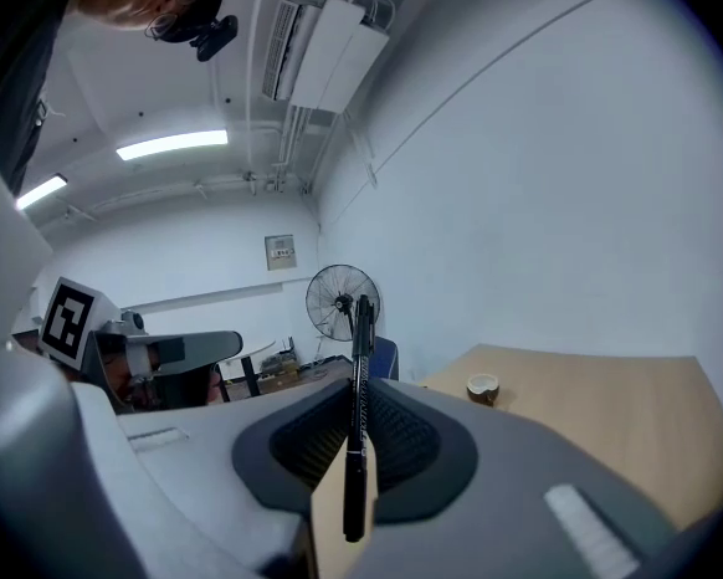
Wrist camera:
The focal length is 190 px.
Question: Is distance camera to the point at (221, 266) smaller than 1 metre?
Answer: no

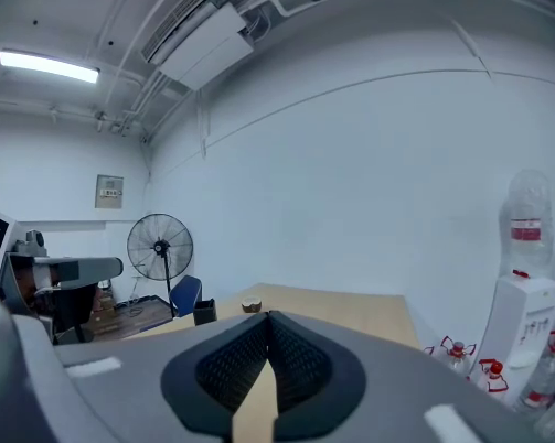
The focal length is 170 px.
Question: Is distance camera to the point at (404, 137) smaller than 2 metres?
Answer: yes

